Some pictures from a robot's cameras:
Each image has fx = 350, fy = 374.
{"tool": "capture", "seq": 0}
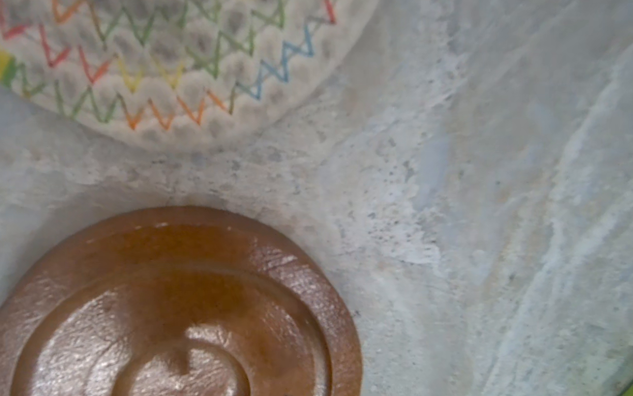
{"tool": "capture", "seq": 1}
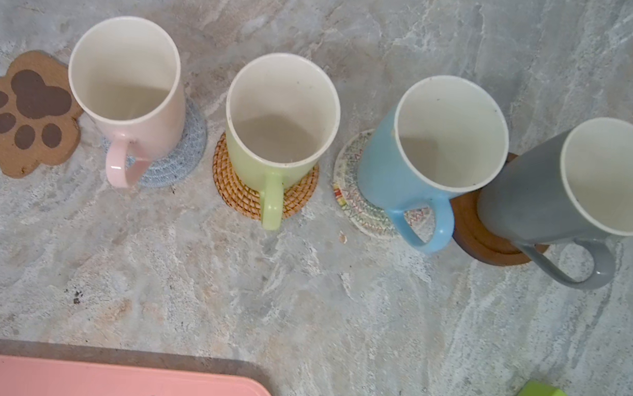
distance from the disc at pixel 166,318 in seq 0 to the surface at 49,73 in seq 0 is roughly 2.4 inches
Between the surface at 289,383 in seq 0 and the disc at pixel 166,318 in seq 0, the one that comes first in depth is the disc at pixel 166,318 in seq 0.
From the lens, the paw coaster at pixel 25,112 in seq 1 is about 12.1 inches away.
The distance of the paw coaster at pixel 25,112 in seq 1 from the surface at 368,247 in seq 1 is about 14.8 inches.
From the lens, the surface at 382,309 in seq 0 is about 4.7 inches away.
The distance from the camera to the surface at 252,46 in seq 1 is 15.2 inches.
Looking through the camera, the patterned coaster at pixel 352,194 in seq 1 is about 14.5 inches away.
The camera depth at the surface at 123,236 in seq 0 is 3.0 inches.
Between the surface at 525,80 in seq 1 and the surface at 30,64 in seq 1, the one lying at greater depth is the surface at 525,80 in seq 1.
